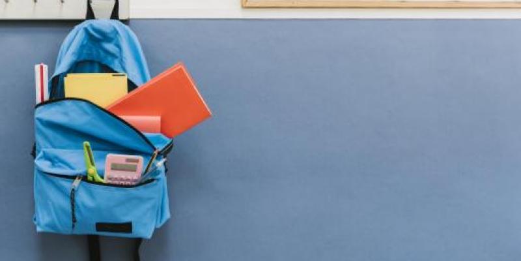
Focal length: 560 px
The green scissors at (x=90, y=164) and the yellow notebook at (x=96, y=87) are eighteen centimetres apart.
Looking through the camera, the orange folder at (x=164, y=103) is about one hundred seventeen centimetres away.
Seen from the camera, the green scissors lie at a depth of one hundred eleven centimetres.
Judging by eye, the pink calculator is one hundred thirteen centimetres from the camera.
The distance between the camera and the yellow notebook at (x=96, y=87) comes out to one hundred nineteen centimetres.
